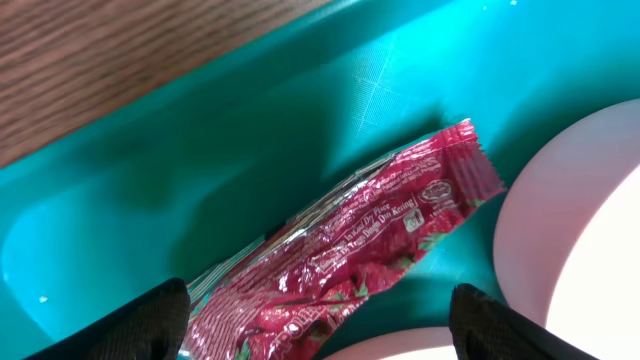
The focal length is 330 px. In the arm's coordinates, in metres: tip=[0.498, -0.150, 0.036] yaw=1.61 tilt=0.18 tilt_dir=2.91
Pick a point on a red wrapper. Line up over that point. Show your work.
Red wrapper: pixel (349, 249)
Spot straight below the gripper: (315, 264)
Gap right in the picture ≈ 0.012 m
Gap up in the picture ≈ 0.006 m
Picture right, in the arm's axes = (cos(yaw), sin(yaw)) = (cos(1.61), sin(1.61)) = (-0.039, 0.999)
Picture up, in the arm's axes = (-sin(yaw), cos(yaw)) = (-0.999, -0.039)
Move = gap right × picture right + gap up × picture up = 0.012 × (-0.039, 0.999) + 0.006 × (-0.999, -0.039) = (-0.006, 0.012) m
Goal = tip + move = (0.498, -0.150) + (-0.006, 0.012) = (0.492, -0.138) m
Distance to move = √((-0.006)² + 0.012²) = 0.013 m
Lined up to begin with (within 0.02 m)? 0.013 < 0.02, so yes
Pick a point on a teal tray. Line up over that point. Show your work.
Teal tray: pixel (200, 150)
Spot straight below the gripper: (315, 264)
Gap right in the picture ≈ -0.041 m
Gap up in the picture ≈ 0.037 m
Picture right, in the arm's axes = (cos(yaw), sin(yaw)) = (cos(1.61), sin(1.61)) = (-0.039, 0.999)
Picture up, in the arm's axes = (-sin(yaw), cos(yaw)) = (-0.999, -0.039)
Move = gap right × picture right + gap up × picture up = -0.041 × (-0.039, 0.999) + 0.037 × (-0.999, -0.039) = (-0.035, -0.042) m
Goal = tip + move = (0.498, -0.150) + (-0.035, -0.042) = (0.463, -0.192) m
Distance to move = √((-0.035)² + (-0.042)²) = 0.055 m
Lined up to begin with (within 0.02 m)? 0.055 ≥ 0.02, so no
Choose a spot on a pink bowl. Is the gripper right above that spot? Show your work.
Pink bowl: pixel (560, 230)
Spot straight below the gripper: (315, 264)
Gap right in the picture ≈ 0.065 m
Gap up in the picture ≈ 0.022 m
Picture right, in the arm's axes = (cos(yaw), sin(yaw)) = (cos(1.61), sin(1.61)) = (-0.039, 0.999)
Picture up, in the arm's axes = (-sin(yaw), cos(yaw)) = (-0.999, -0.039)
Move = gap right × picture right + gap up × picture up = 0.065 × (-0.039, 0.999) + 0.022 × (-0.999, -0.039) = (-0.025, 0.064) m
Goal = tip + move = (0.498, -0.150) + (-0.025, 0.064) = (0.473, -0.086) m
Distance to move = √((-0.025)² + 0.064²) = 0.069 m
Lined up (within 0.02 m)? 0.069 ≥ 0.02, so no
